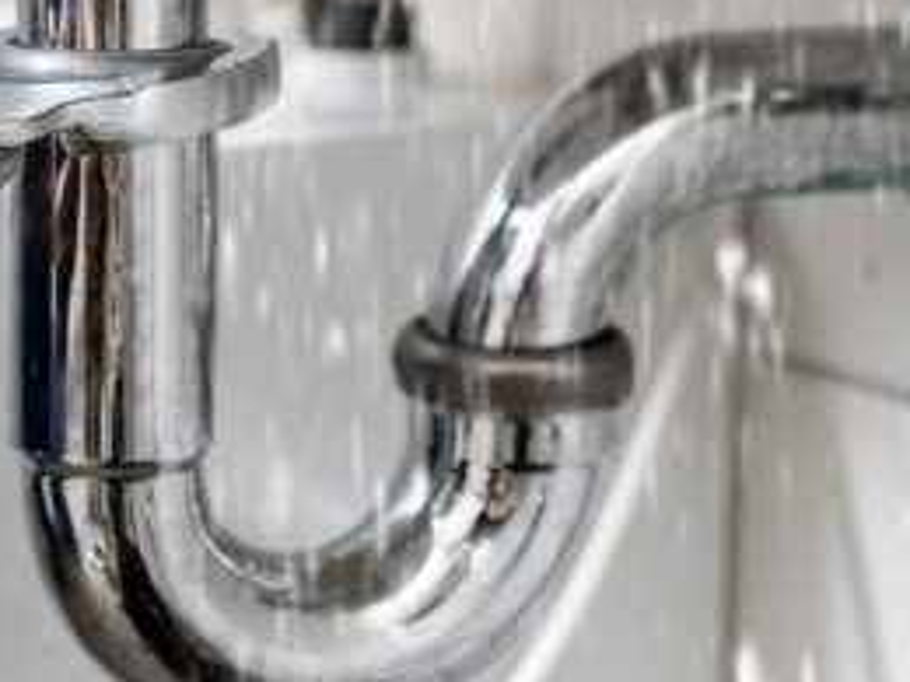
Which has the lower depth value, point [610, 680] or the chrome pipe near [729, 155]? The chrome pipe near [729, 155] is nearer.
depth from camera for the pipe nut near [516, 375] 67.4 centimeters, roughly.
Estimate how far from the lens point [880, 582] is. Close to 77.1 centimeters.
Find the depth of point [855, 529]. The camera is 77.8 centimeters from point [855, 529].
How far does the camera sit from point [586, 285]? About 68.0 centimeters from the camera.
